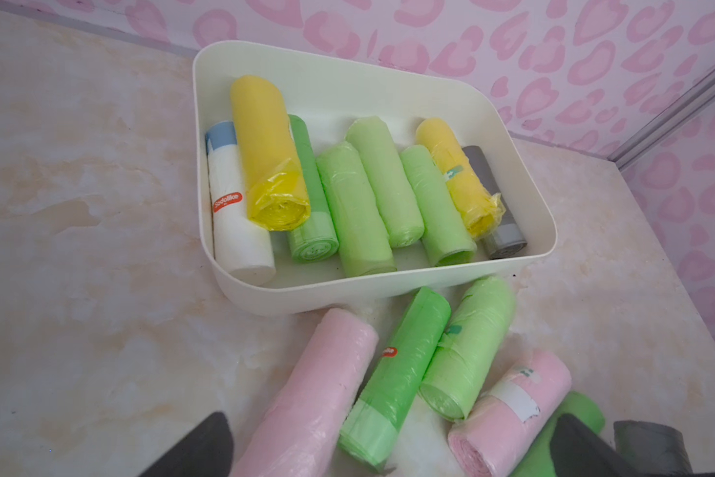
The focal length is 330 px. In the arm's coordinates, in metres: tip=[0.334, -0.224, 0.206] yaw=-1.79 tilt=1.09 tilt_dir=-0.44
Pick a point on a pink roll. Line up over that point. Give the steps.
Pink roll: at (308, 420)
Where the gripper would land: (301, 454)
Offset right in the picture ~ 0.002 m
Offset up in the picture ~ 0.019 m
Picture right, in the arm's axes = (cos(yaw), sin(yaw)) = (cos(-1.79), sin(-1.79)) = (-0.217, -0.976)
Picture up, in the arm's axes = (-sin(yaw), cos(yaw)) = (0.976, -0.217)
Move = offset right * picture right + offset up * picture up = 0.002 * (-0.217, -0.976) + 0.019 * (0.976, -0.217) = (0.018, -0.006) m
New position = tip + move = (0.334, -0.224) + (0.018, -0.006) = (0.352, -0.230) m
Length of the move = sqrt(0.018**2 + (-0.006)**2) = 0.019 m
Lined up already (within 0.02 m)? 0.019 < 0.02, so yes
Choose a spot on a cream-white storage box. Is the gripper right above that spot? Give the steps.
Cream-white storage box: at (337, 298)
Where the gripper would land: (301, 454)
Offset right in the picture ~ 0.015 m
Offset up in the picture ~ 0.107 m
Picture right, in the arm's axes = (cos(yaw), sin(yaw)) = (cos(-1.79), sin(-1.79)) = (-0.217, -0.976)
Picture up, in the arm's axes = (-sin(yaw), cos(yaw)) = (0.976, -0.217)
Move = offset right * picture right + offset up * picture up = 0.015 * (-0.217, -0.976) + 0.107 * (0.976, -0.217) = (0.101, -0.038) m
New position = tip + move = (0.334, -0.224) + (0.101, -0.038) = (0.435, -0.262) m
Length of the move = sqrt(0.101**2 + (-0.038)**2) = 0.108 m
Lined up (within 0.02 m)? 0.108 >= 0.02, so no
